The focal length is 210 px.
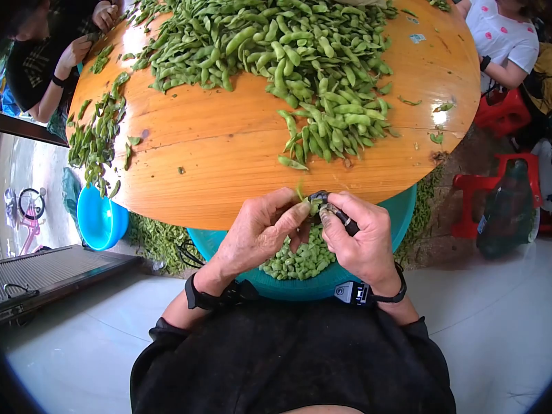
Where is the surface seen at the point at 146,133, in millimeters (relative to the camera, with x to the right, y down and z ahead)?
(-225, -121, 297)

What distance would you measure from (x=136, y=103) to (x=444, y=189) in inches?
58.58

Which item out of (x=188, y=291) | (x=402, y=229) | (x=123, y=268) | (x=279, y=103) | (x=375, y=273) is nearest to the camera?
(x=375, y=273)

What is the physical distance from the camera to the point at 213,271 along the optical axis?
0.235 m

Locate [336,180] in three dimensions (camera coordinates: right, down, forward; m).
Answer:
(0.084, -0.036, 0.283)

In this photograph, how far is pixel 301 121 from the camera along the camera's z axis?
28.0 cm

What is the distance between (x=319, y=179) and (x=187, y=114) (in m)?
0.229

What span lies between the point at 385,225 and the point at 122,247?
4.702 ft

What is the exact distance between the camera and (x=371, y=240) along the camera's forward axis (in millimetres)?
200

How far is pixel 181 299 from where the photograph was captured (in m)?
0.277

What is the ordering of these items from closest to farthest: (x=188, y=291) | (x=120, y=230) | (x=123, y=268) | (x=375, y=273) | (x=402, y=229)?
1. (x=375, y=273)
2. (x=188, y=291)
3. (x=402, y=229)
4. (x=120, y=230)
5. (x=123, y=268)

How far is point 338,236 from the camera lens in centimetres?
21.5

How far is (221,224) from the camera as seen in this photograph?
0.298 metres

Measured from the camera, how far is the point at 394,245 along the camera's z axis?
31.9cm

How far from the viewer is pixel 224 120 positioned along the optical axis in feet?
0.945

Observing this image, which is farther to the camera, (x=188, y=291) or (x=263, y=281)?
(x=263, y=281)

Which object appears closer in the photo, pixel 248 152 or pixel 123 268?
pixel 248 152

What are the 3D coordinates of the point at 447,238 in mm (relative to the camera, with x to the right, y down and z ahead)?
(1092, 224, 1017)

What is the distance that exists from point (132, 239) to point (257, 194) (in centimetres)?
119.8

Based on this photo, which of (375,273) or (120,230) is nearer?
(375,273)

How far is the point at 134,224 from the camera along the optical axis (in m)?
1.037

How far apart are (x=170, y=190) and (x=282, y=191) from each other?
179 millimetres

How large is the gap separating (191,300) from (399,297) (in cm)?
28.0
